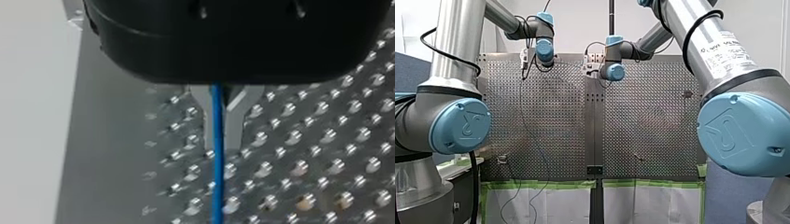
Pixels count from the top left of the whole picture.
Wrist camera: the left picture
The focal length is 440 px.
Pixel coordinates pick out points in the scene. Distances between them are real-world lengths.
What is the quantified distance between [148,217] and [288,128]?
0.096 metres

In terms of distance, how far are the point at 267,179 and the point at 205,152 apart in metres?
0.038

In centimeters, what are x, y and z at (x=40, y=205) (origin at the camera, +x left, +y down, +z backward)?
(8.5, 5.1, -23.7)

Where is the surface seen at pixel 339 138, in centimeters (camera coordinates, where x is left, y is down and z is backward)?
(-8.2, 1.6, -25.7)

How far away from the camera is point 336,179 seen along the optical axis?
242mm

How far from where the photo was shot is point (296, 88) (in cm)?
28.0

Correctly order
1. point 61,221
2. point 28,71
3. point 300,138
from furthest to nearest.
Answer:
point 28,71 > point 300,138 > point 61,221

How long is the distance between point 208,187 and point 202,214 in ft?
0.053

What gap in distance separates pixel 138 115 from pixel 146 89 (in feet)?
0.066

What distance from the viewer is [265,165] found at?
248 millimetres

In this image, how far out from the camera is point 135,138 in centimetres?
25.7

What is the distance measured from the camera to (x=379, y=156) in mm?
251

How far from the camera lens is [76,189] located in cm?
23.8

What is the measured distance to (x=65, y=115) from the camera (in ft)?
0.896

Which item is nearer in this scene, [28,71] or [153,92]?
[153,92]

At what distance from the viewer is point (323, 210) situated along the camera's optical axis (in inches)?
9.14

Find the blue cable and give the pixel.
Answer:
[215,205]

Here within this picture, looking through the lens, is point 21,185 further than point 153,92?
No
